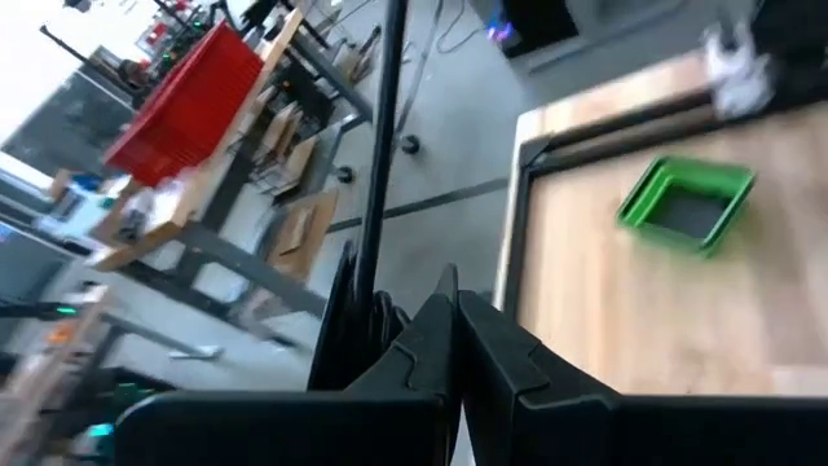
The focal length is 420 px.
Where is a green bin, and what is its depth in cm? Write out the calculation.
Pixel: (687, 203)
Endpoints: (640, 178), (733, 215)
Apparent size = sqrt((733 - 640)^2 + (215 - 178)^2) = 100 px
Physical size: about 12.1 cm
Depth = focal length * physical size / apparent size = 420 * 12.1 / 100 = 50.8 cm
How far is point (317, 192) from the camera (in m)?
2.127
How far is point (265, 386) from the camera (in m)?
2.192
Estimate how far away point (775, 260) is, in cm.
45.7
